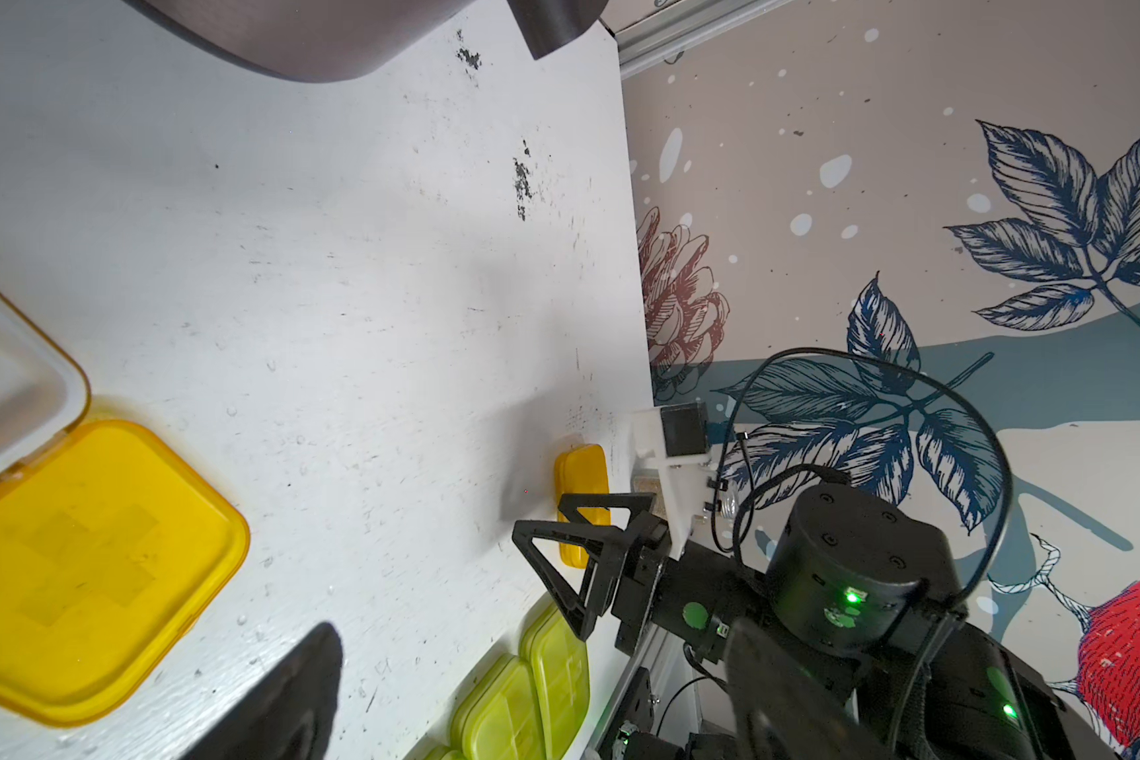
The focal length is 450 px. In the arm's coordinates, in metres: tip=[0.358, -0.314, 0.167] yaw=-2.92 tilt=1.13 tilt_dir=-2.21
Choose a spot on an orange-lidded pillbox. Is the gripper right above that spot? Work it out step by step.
Orange-lidded pillbox: at (57, 570)
Spot straight below the gripper: (207, 563)
Error right in the image ≈ -0.041 m
Error up in the image ≈ 0.005 m
Image right, in the arm's axes = (cos(yaw), sin(yaw)) = (cos(-2.92), sin(-2.92)) = (-0.976, -0.220)
Image up, in the arm's axes = (-sin(yaw), cos(yaw)) = (0.220, -0.976)
Move = error right × image right + error up × image up = -0.041 × (-0.976, -0.220) + 0.005 × (0.220, -0.976) = (0.041, 0.004) m
Target = tip + move = (0.358, -0.314) + (0.041, 0.004) = (0.399, -0.310) m
Length of the move = √(0.041² + 0.004²) = 0.041 m
Lined up (within 0.02 m)? 0.041 ≥ 0.02, so no
